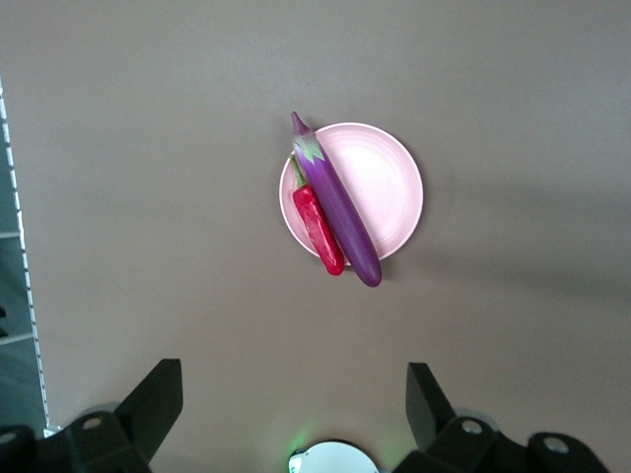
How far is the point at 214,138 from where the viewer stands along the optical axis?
0.57m

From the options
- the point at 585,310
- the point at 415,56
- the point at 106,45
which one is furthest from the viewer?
the point at 106,45

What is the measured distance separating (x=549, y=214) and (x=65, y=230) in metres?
0.78

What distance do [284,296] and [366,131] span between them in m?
0.29

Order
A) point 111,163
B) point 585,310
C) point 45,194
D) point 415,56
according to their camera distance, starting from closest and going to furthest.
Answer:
point 415,56
point 585,310
point 111,163
point 45,194

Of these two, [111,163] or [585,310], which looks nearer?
[585,310]

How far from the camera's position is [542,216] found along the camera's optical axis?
0.50 metres

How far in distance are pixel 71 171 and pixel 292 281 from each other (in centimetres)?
41.9

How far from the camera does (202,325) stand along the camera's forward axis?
26.47 inches

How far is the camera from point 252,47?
1.711ft

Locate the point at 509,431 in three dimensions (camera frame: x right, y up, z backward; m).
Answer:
(0.301, -0.301, -0.599)

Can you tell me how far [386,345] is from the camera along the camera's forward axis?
60.5 cm

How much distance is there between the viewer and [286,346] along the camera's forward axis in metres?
0.65

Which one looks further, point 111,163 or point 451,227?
point 111,163

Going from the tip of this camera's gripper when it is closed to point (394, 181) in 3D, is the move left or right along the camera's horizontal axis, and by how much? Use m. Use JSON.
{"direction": "right", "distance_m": 0.115}

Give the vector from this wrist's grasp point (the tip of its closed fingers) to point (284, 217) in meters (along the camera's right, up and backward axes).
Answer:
(-0.039, 0.096, -0.388)

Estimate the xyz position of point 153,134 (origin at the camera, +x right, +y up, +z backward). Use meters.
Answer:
(-0.257, 0.165, -0.590)

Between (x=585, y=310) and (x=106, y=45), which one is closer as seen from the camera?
(x=585, y=310)

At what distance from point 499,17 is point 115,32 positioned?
526 millimetres

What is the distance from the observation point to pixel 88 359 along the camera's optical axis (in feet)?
2.48

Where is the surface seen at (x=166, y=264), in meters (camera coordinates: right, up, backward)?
(-0.261, -0.041, -0.653)

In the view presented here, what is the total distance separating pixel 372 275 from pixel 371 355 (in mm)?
174

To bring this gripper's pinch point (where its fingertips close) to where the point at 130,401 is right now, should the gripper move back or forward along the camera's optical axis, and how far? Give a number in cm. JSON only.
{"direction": "back", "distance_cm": 4.7}

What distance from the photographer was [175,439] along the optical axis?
76.7 cm

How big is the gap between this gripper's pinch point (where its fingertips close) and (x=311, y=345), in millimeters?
484

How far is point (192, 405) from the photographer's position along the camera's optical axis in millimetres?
730

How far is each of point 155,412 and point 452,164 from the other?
47.5 cm
